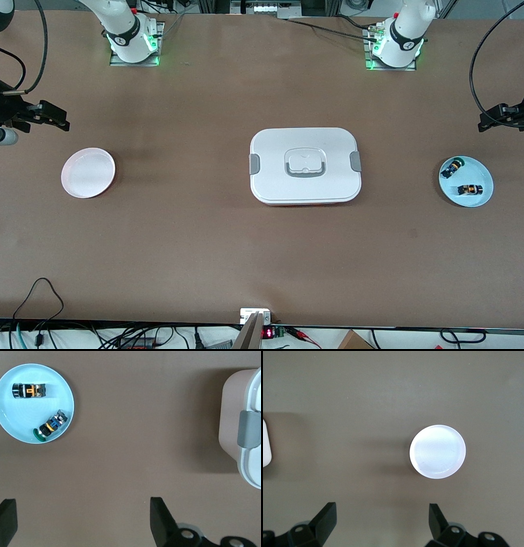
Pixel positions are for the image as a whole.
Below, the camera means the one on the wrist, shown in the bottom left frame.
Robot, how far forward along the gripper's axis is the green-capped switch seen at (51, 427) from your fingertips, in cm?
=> Around 34.3 cm forward.
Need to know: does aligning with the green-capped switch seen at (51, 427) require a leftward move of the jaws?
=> yep
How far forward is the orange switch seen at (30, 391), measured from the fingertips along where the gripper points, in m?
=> About 0.333 m.
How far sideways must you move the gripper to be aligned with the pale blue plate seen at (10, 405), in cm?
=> Close to 19.9 cm to the left.
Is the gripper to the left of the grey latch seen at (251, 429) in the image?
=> yep
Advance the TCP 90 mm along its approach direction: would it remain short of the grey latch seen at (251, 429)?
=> yep
